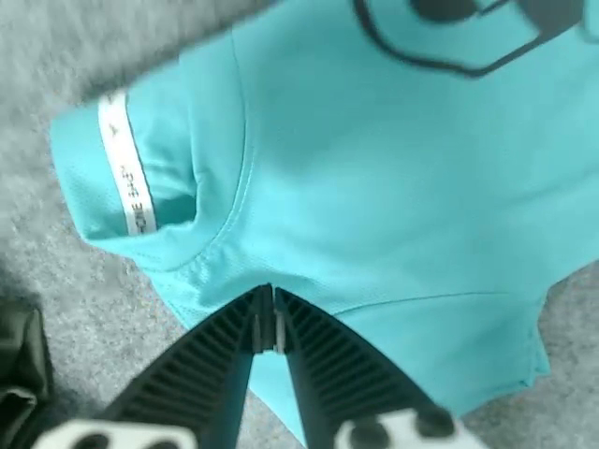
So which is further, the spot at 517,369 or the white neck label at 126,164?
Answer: The spot at 517,369.
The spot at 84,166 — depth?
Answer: 15.5 cm.
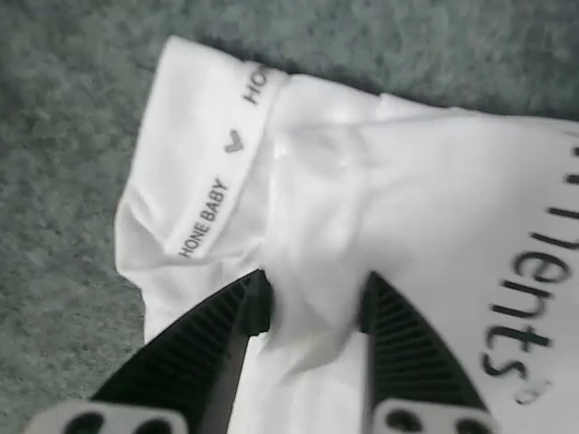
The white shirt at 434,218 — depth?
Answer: 11.6 cm.
